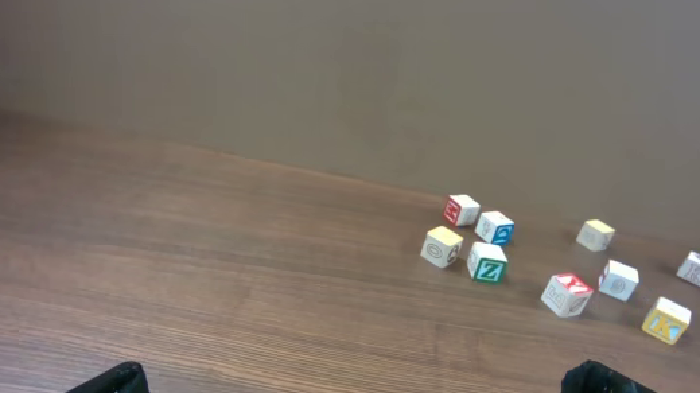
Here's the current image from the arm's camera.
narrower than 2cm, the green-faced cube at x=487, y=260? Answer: no
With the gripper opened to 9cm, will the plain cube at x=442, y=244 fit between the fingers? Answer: yes
